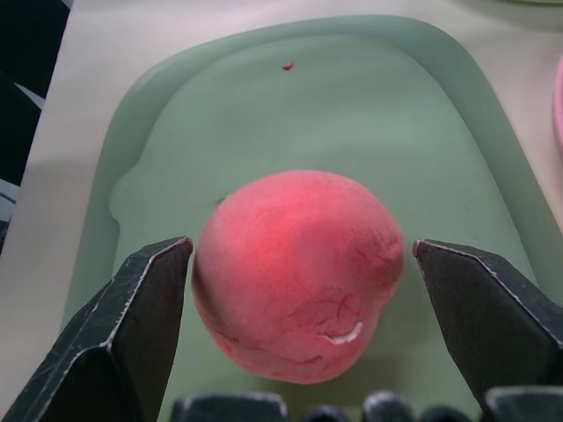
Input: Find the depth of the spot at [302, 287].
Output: about 8.2 centimetres
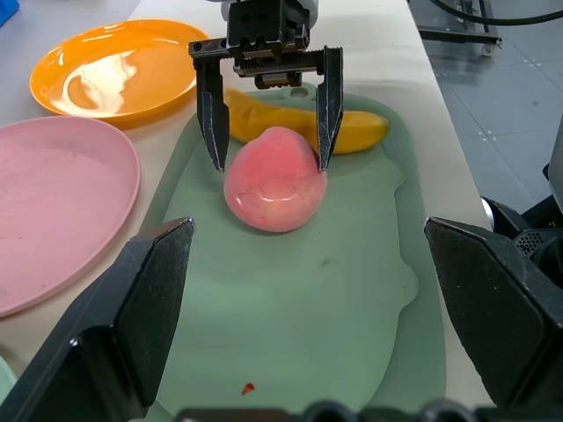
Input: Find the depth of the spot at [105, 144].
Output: about 30.5 centimetres
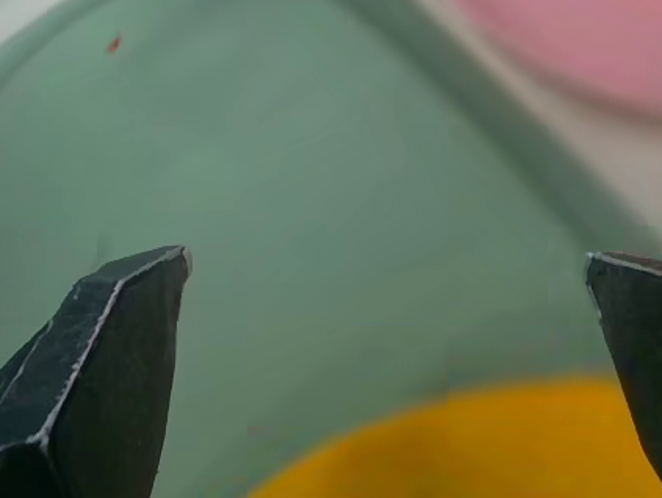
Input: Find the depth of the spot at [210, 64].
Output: about 22.3 centimetres
